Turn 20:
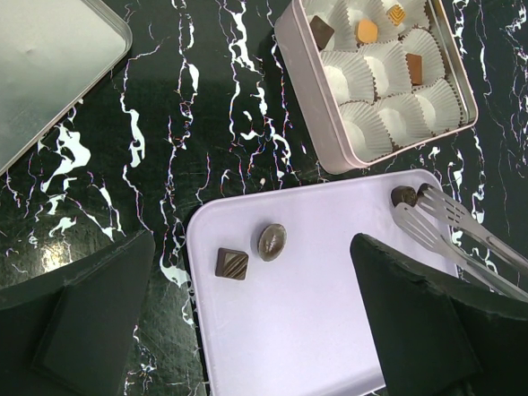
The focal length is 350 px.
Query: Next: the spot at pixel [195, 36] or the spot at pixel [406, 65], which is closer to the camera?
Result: The spot at pixel [195, 36].
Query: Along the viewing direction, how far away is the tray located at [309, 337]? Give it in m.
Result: 0.353 m.
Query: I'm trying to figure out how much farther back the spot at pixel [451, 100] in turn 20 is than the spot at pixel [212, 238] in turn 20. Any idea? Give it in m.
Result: 0.089 m.
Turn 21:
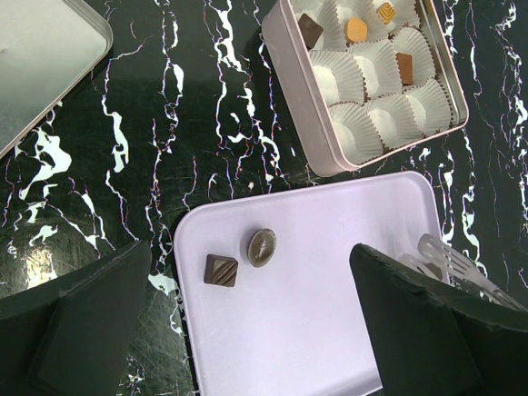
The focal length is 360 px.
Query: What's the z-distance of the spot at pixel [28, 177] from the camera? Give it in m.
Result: 0.273 m.
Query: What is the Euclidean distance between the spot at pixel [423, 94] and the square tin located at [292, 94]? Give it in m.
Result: 0.176 m.
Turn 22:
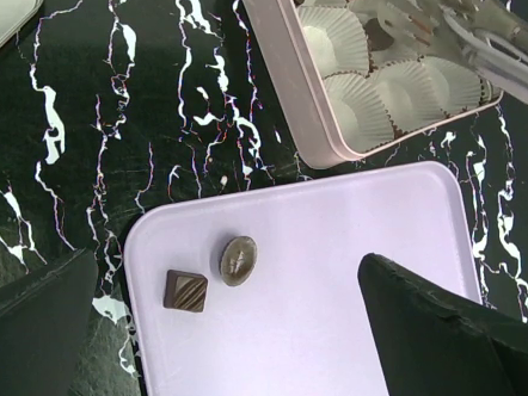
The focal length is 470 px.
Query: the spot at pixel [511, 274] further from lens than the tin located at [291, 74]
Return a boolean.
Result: True
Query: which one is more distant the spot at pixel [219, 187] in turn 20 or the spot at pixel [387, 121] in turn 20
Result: The spot at pixel [387, 121] in turn 20.
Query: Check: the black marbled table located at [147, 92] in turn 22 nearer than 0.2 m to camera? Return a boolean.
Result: False
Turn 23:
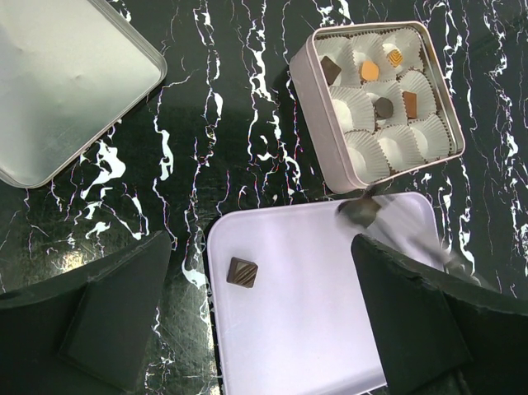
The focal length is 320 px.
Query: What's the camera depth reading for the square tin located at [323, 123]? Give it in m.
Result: 0.361 m.
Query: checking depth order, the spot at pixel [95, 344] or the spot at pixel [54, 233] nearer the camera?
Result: The spot at pixel [95, 344].
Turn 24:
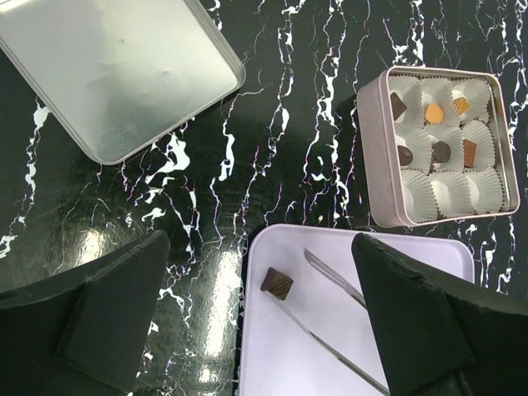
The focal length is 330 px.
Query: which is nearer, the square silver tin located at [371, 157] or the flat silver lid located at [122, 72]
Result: The flat silver lid.
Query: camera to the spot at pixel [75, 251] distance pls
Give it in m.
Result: 0.294 m.
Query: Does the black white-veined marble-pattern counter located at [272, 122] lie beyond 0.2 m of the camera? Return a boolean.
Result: True
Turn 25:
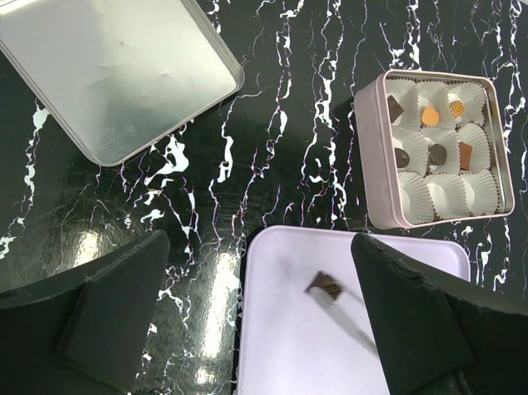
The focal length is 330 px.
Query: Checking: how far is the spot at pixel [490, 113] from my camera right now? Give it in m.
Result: 0.431 m.
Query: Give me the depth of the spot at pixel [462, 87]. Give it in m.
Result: 0.435 m.
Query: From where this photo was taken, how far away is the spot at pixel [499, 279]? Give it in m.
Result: 0.460 m.
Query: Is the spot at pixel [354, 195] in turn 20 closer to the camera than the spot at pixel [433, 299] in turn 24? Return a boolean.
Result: False
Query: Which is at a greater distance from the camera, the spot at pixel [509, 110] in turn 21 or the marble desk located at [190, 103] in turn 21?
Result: The spot at pixel [509, 110] in turn 21.
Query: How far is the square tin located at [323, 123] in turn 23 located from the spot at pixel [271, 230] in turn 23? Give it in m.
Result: 0.133 m.
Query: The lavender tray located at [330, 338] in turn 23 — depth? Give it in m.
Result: 0.365 m.
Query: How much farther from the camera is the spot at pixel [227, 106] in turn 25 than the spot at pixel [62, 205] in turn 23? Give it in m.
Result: 0.070 m.
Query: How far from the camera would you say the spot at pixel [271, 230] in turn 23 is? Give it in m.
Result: 0.355 m.
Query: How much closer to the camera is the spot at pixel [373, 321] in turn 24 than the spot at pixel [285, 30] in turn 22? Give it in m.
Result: 0.215 m.
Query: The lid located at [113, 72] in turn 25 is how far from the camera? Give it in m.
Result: 0.325 m.
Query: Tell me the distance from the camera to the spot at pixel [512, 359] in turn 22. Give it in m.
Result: 0.072 m.
